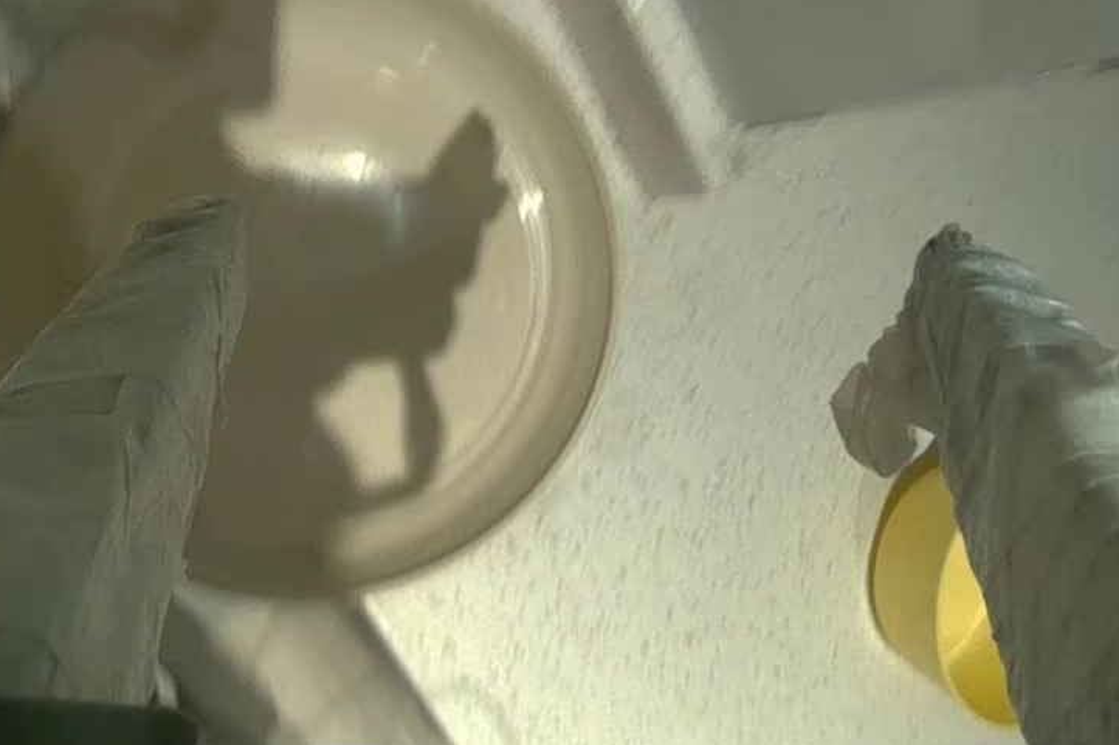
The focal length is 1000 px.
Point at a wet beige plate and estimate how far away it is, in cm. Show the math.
Pixel: (351, 106)
Endpoints: (95, 32), (528, 491)
Size in the image = √((528 - 95)² + (491 - 32)²) = 631 px
Physical size ≈ 21.1 cm
Distance = focal length × physical size / size in the image = 1000 × 21.1 / 631 = 33.4 cm
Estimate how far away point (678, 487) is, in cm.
39.9
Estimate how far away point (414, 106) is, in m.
0.35
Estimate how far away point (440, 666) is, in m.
0.36
